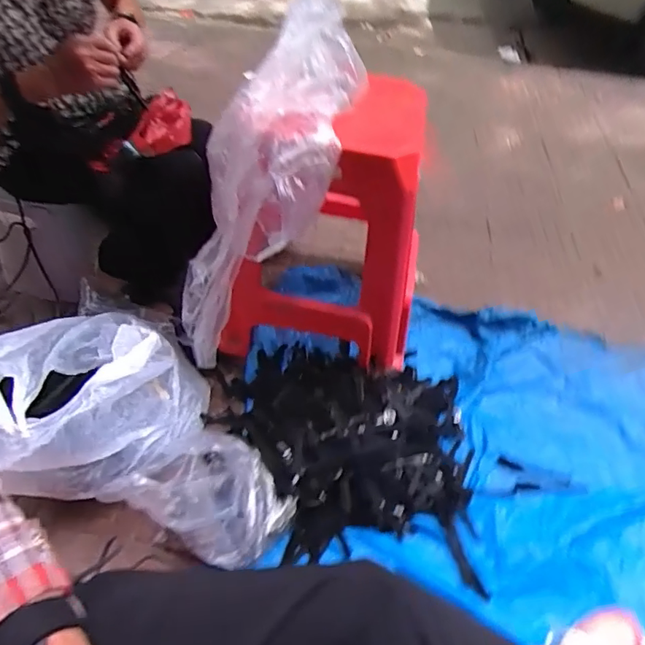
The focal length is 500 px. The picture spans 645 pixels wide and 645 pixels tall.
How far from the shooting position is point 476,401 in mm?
1055

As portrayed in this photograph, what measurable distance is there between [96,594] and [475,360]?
0.854m

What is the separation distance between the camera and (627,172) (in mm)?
1868

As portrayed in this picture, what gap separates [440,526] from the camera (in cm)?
88.0

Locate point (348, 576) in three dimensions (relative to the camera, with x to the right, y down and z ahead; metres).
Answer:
(0.027, 0.261, 0.526)

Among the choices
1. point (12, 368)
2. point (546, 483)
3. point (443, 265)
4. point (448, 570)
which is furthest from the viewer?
point (443, 265)

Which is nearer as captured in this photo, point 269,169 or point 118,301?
point 269,169

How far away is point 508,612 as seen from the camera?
0.807 m

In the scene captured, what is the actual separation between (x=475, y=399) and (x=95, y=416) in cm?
72.3

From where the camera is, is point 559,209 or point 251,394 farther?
point 559,209

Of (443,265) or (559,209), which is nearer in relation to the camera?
(443,265)

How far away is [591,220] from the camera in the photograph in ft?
5.825

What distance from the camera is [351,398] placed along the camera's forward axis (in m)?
0.940

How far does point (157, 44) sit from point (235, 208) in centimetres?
180.9

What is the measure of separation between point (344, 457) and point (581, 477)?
513mm

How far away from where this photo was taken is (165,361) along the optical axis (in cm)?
91.6

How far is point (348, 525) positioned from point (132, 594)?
16.83 inches

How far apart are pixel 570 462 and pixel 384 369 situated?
0.422m

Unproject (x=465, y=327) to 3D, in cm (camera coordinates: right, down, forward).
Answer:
(33.5, 1.1, 117.5)

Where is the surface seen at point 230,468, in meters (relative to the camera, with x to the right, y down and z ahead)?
(-0.135, 0.215, 0.759)

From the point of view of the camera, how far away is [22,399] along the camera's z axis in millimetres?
749

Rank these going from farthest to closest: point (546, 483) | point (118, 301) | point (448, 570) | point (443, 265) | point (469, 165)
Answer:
point (469, 165)
point (443, 265)
point (118, 301)
point (546, 483)
point (448, 570)

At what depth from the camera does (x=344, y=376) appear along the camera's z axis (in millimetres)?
961
